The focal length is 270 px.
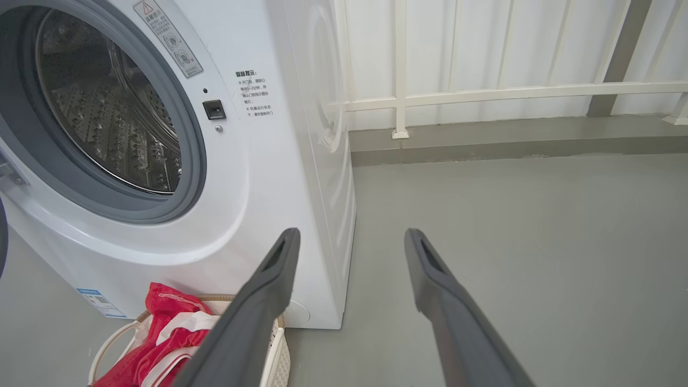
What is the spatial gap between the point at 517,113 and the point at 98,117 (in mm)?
1644

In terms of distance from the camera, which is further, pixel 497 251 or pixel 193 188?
pixel 497 251

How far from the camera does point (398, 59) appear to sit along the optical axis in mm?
1111

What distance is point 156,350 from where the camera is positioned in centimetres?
42.2

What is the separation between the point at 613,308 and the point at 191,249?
2.947ft

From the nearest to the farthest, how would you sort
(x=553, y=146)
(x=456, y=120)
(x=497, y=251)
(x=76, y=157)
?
(x=76, y=157) < (x=497, y=251) < (x=553, y=146) < (x=456, y=120)

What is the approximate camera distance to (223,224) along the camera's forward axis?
44.1 cm

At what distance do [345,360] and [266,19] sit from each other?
583 mm

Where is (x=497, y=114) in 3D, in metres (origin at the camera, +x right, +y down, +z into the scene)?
(0.785, -0.509, 1.305)

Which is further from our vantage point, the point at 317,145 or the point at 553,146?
the point at 553,146

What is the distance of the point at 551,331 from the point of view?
1.761 ft

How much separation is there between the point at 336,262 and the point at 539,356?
44.3 centimetres

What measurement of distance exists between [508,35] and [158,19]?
125.7 cm

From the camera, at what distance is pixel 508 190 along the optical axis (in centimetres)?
96.3

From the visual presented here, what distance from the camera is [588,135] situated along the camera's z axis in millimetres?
1080

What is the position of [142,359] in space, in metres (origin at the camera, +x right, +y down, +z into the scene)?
(-0.320, 0.233, 0.412)

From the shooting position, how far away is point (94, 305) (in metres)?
0.650

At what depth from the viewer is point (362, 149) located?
123.8 centimetres

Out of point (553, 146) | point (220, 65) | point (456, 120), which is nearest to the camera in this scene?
point (220, 65)

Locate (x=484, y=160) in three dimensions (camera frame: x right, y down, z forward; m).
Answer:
(0.630, -0.240, 1.154)

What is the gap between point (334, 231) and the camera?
52.7cm

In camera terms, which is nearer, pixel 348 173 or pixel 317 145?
pixel 317 145

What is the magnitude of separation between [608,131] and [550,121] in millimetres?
238
